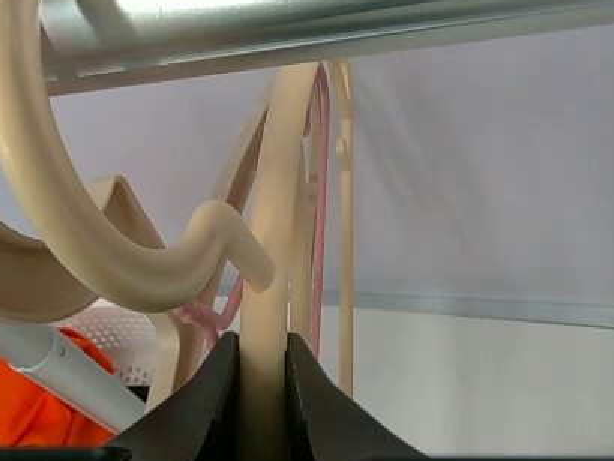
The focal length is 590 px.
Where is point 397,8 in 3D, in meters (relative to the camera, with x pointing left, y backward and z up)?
(-0.013, -0.086, 0.032)

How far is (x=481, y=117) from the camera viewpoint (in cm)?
40.3

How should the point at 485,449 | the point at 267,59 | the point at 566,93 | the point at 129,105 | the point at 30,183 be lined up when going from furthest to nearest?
the point at 485,449 → the point at 129,105 → the point at 566,93 → the point at 267,59 → the point at 30,183

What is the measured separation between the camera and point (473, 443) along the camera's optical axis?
1.688ft

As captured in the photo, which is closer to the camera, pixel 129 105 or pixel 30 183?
pixel 30 183

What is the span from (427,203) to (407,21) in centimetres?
41.1

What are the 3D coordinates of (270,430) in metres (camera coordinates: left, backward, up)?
(0.007, -0.110, -0.038)

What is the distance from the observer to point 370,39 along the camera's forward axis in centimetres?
9.1

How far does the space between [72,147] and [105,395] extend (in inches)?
12.96

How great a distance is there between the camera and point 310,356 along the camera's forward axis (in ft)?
0.400

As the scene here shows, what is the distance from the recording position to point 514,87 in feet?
1.240

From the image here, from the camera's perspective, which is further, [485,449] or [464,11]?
[485,449]

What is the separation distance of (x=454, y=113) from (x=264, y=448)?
0.337 m

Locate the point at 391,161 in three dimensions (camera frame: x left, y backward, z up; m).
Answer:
(-0.063, -0.455, 0.053)

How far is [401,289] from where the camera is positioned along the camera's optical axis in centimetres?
60.9

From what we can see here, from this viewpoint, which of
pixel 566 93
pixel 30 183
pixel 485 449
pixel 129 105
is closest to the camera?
pixel 30 183

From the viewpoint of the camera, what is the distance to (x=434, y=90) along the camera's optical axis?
1.283 feet

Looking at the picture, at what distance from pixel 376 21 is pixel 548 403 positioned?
512 mm

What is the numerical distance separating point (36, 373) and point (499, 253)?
1.357 ft

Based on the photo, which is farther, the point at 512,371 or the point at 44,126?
the point at 512,371

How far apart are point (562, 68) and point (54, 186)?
0.349m

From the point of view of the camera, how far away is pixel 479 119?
1.327 ft

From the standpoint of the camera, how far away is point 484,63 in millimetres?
367
